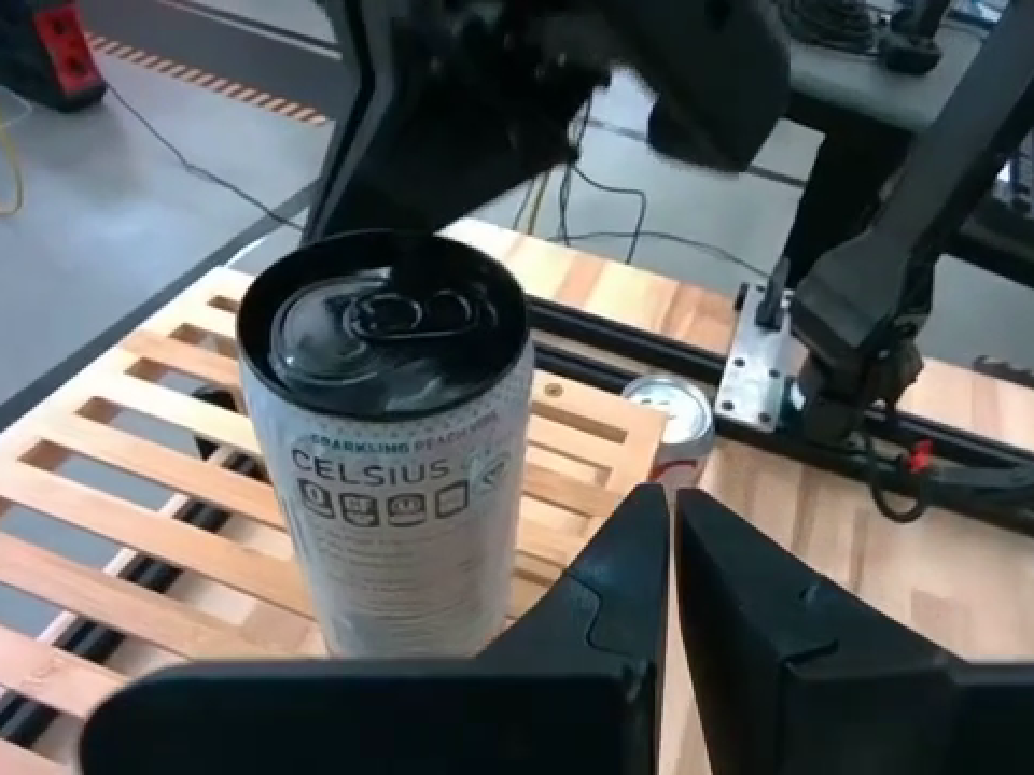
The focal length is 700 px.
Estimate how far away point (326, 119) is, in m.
2.522
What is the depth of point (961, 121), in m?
0.400
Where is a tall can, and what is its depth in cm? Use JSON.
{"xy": [382, 315], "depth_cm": 13.4}
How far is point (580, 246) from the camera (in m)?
2.219
